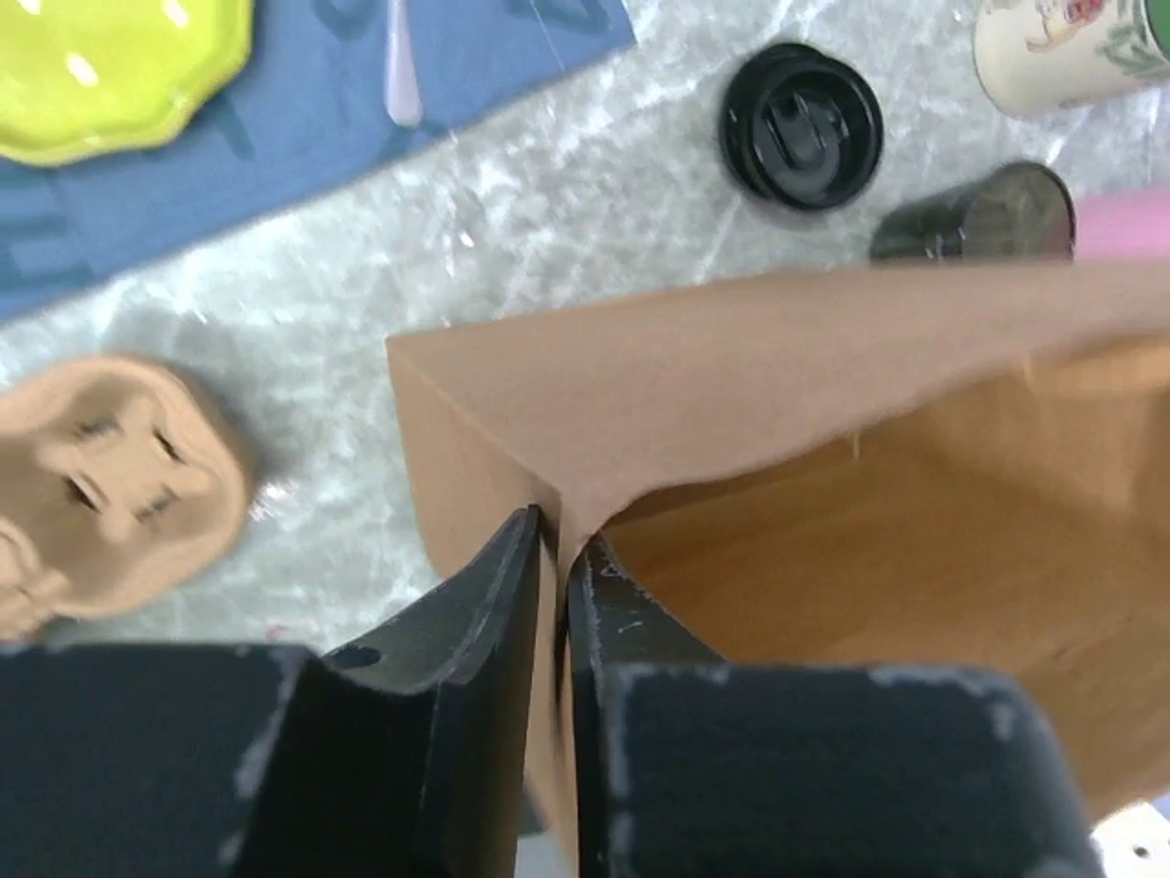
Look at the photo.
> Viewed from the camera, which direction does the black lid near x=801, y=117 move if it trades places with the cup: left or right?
right
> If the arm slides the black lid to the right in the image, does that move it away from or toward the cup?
toward
